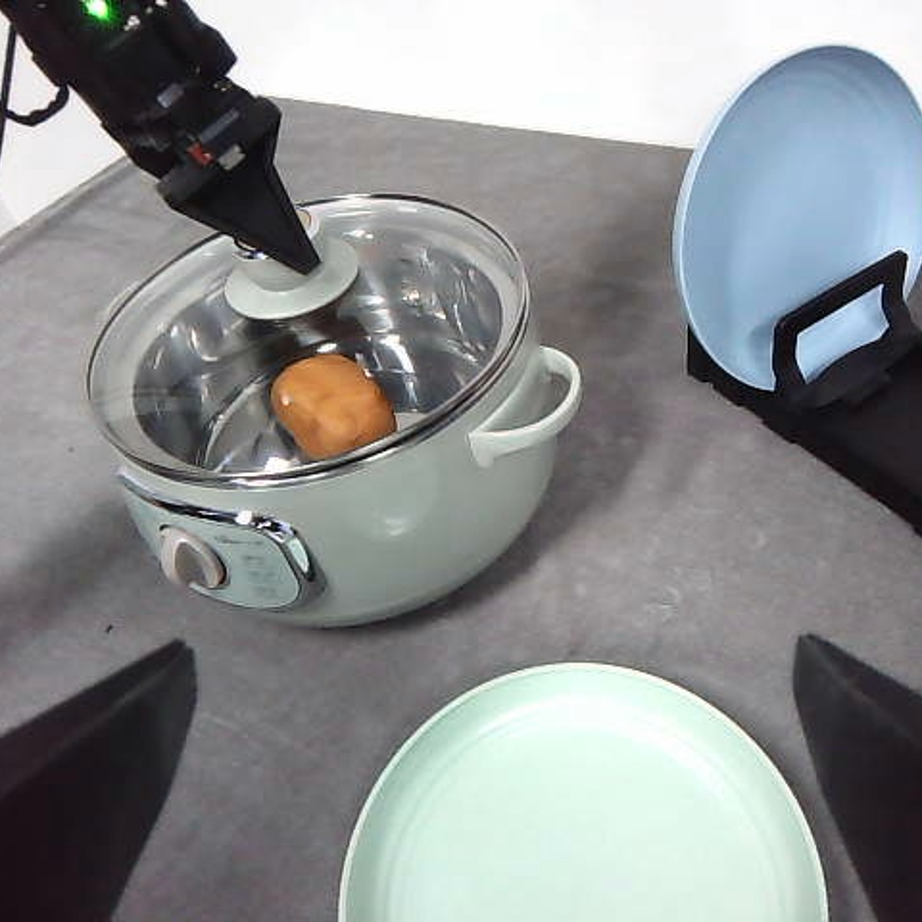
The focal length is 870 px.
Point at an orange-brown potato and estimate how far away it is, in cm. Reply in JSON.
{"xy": [335, 412], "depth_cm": 48.2}
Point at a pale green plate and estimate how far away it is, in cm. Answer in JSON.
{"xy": [575, 792], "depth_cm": 40.5}
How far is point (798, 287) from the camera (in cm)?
55.6
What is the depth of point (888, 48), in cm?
67.8
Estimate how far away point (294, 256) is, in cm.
43.4
